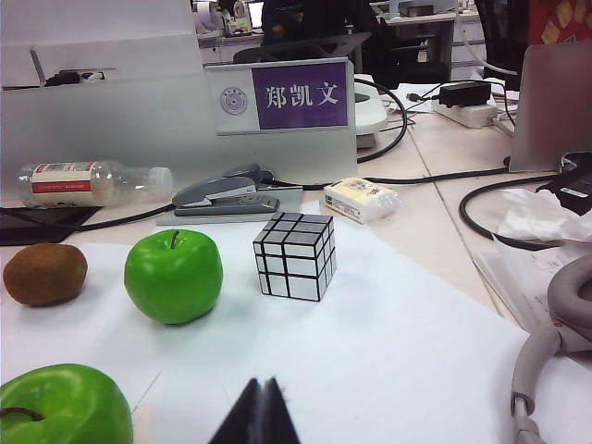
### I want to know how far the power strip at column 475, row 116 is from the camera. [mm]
About 762 mm.

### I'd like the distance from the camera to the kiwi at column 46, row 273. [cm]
It's roughly 38.3 cm from the lens.

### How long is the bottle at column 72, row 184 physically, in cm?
About 20.8 cm, I think.

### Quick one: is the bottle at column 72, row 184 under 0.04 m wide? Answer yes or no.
No.

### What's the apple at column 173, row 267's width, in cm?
7.8 cm wide.

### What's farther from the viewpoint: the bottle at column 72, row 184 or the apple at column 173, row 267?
The more distant is the bottle.

